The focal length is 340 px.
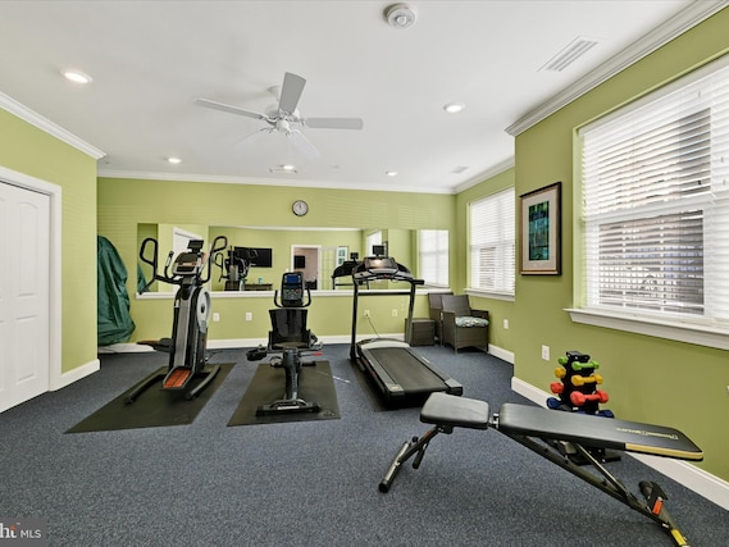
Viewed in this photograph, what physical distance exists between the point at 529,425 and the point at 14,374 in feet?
13.8

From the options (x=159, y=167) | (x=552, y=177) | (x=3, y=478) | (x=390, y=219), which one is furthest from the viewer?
(x=390, y=219)

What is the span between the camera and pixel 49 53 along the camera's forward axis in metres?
2.28

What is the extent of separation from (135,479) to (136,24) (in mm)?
2686

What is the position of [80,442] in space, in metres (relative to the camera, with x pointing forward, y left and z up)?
(2.42, 2.02, -1.20)

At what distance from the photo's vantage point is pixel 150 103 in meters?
2.94

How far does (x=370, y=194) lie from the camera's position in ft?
18.6

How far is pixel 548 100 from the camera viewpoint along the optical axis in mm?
2850

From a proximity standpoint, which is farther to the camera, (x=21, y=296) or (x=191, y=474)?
(x=21, y=296)

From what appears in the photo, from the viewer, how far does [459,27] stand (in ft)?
6.58

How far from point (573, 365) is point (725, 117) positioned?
162 centimetres

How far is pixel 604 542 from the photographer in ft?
5.02

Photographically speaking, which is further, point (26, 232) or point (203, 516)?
point (26, 232)

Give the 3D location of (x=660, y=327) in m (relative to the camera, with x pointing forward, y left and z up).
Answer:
(2.05, -1.81, -0.33)

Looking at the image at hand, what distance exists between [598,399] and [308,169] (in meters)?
4.23

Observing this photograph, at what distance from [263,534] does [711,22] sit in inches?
138

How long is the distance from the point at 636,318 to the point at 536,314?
0.97 meters

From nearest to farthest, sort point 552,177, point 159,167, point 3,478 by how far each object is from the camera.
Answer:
point 3,478
point 552,177
point 159,167

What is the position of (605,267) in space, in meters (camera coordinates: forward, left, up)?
(2.56, -1.84, 0.05)

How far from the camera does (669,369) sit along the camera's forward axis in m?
2.03

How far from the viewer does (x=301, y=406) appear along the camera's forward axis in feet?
9.57

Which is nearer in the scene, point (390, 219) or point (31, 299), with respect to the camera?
point (31, 299)

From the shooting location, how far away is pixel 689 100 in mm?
1960
